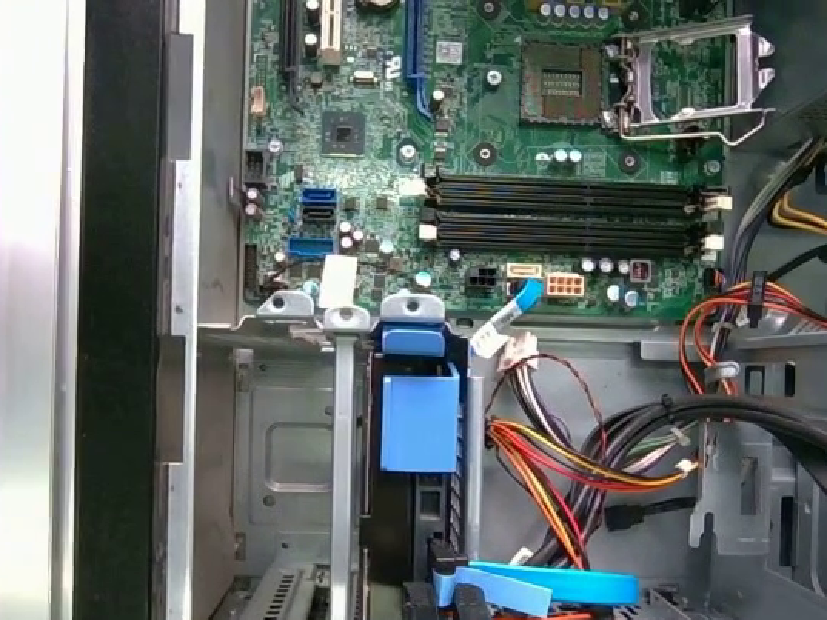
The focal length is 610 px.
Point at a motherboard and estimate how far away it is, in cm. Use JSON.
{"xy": [433, 142], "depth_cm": 30.6}
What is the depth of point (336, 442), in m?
0.167
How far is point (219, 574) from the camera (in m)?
0.269
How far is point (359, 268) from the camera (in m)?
0.305
